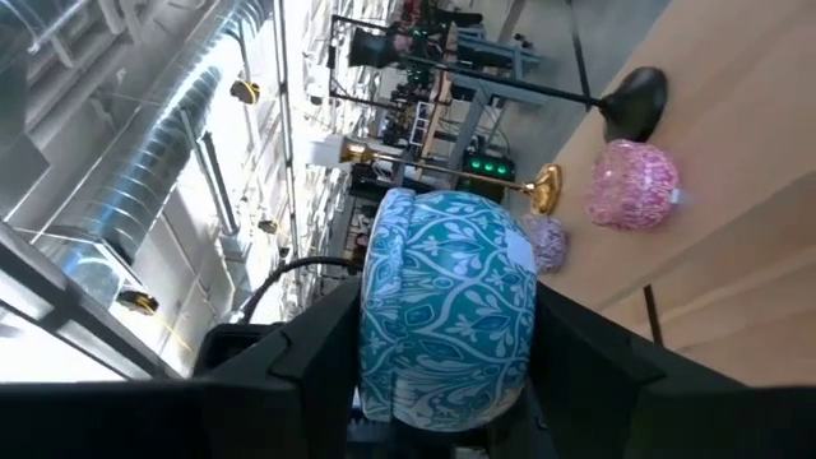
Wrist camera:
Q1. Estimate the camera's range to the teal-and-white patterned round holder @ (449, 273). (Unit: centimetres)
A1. 8.8 cm

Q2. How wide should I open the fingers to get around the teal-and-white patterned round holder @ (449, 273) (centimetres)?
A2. 3.8 cm

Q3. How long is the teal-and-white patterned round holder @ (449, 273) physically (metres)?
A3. 0.058 m

